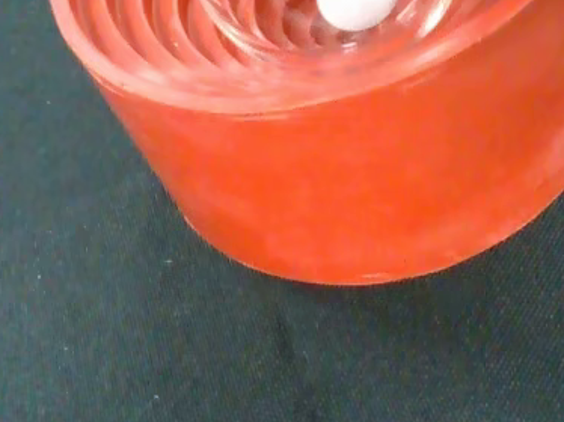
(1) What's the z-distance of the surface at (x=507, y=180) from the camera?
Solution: The estimated depth of the surface at (x=507, y=180) from the camera is 14.1 centimeters.
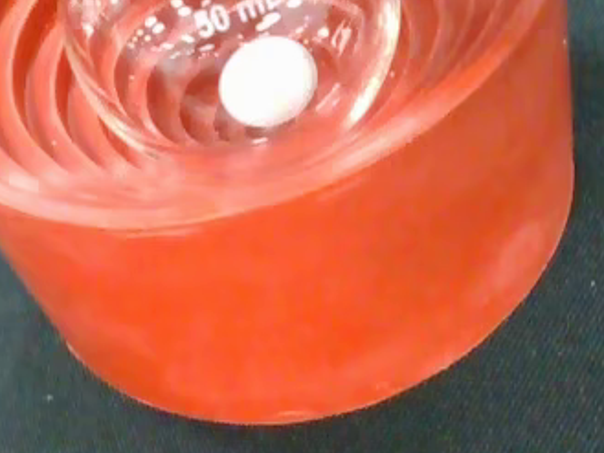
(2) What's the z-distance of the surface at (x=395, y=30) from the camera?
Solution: The estimated depth of the surface at (x=395, y=30) from the camera is 15.2 centimeters.
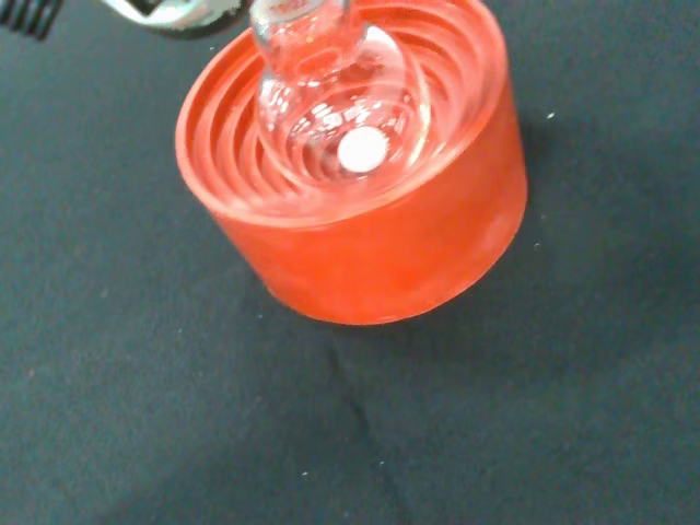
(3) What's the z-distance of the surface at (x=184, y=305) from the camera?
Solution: The estimated depth of the surface at (x=184, y=305) from the camera is 21.4 centimeters.
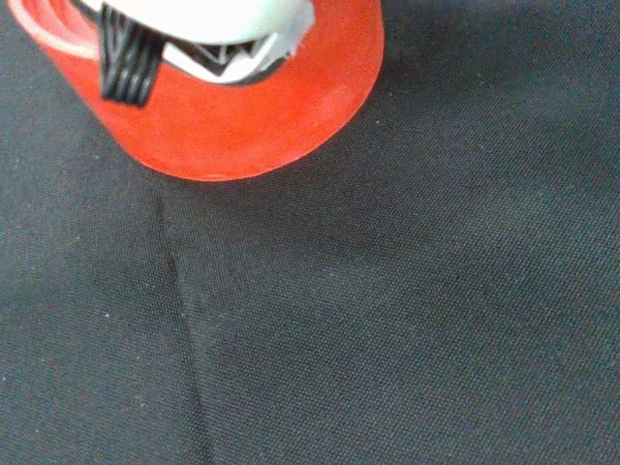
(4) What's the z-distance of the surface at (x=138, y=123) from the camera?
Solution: The estimated depth of the surface at (x=138, y=123) from the camera is 14.3 centimeters.
